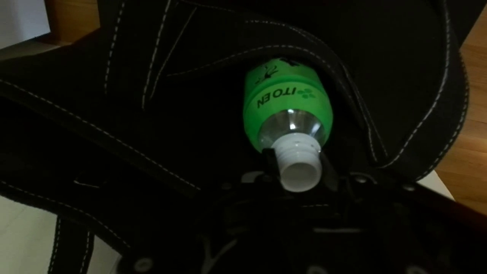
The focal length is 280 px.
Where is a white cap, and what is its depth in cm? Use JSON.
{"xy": [296, 147], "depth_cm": 16.0}
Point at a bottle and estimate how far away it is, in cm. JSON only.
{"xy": [288, 113], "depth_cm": 17.5}
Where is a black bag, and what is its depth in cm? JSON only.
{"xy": [120, 102], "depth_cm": 18.5}
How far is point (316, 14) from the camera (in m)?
0.392
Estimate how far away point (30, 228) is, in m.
0.413
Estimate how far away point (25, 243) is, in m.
0.395
